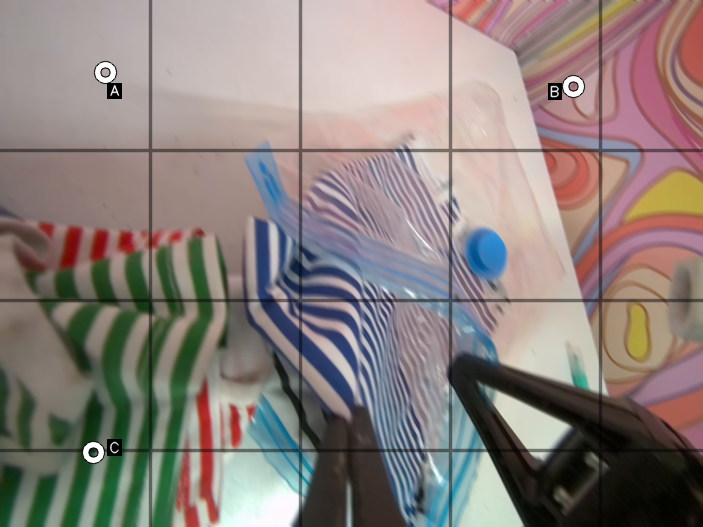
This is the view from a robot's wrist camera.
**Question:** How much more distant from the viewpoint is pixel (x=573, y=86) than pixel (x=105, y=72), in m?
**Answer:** 0.373

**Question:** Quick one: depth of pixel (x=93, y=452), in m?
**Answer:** 0.103

